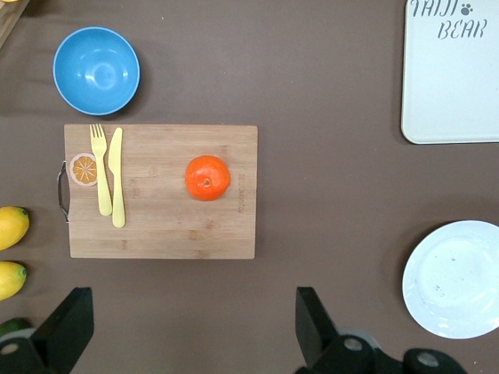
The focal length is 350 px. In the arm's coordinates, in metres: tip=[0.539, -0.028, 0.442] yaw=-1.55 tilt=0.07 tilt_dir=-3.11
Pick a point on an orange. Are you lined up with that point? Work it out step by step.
Orange: pixel (207, 174)
Going straight down, the gripper lands at: (210, 166)
Offset right in the picture ≈ -0.005 m
Offset up in the picture ≈ -0.013 m
Picture right, in the arm's axes = (cos(yaw), sin(yaw)) = (cos(-1.55), sin(-1.55)) = (0.021, -1.000)
Picture up, in the arm's axes = (-sin(yaw), cos(yaw)) = (1.000, 0.021)
Move = offset right × picture right + offset up × picture up = -0.005 × (0.021, -1.000) + (-0.013) × (1.000, 0.021) = (-0.013, 0.005) m
New position = tip + move = (0.539, -0.028) + (-0.013, 0.005) = (0.526, -0.023) m
Length of the move = √((-0.013)² + 0.005²) = 0.014 m
Lined up (within 0.02 m)? 0.014 < 0.02, so yes
